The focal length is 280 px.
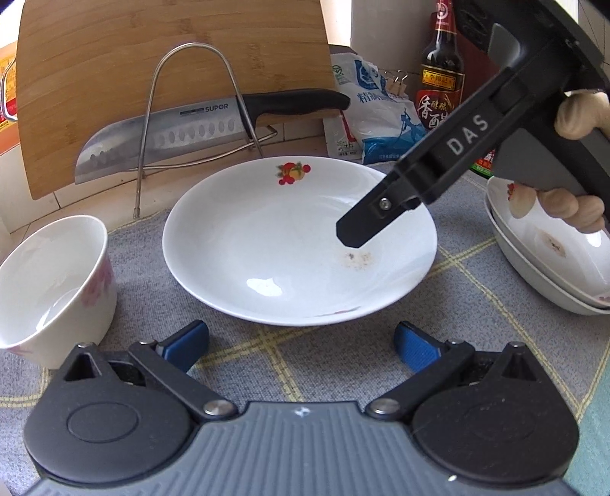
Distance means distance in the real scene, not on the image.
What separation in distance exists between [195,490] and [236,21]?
0.34m

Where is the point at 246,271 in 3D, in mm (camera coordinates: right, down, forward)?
(-37, 9, 185)

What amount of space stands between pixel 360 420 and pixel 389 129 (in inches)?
12.94

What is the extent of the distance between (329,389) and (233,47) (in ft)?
1.01

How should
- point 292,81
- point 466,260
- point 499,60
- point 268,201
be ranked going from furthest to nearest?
point 292,81 → point 268,201 → point 466,260 → point 499,60

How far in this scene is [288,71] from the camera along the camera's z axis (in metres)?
0.26

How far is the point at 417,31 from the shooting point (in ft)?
1.10

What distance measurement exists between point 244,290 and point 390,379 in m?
0.10

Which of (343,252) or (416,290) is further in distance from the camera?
(343,252)

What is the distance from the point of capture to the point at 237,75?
0.791 feet

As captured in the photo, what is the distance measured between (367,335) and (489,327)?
85 mm

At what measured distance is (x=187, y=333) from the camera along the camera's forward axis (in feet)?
0.40

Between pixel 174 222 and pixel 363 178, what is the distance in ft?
0.51

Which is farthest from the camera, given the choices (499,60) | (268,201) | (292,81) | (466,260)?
(292,81)

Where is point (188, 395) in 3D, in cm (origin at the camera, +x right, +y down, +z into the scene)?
(-3.0, 3.7, 6.5)

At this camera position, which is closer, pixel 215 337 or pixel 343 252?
pixel 215 337

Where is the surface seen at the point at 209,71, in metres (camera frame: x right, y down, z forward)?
(-0.091, -0.181, 0.224)

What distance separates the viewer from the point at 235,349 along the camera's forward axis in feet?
0.48

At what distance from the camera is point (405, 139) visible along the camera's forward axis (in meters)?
0.31

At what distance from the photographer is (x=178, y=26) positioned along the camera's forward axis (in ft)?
0.63

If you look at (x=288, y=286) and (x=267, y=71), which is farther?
(x=267, y=71)

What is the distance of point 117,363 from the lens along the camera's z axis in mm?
82

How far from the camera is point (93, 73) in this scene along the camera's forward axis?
0.17 metres
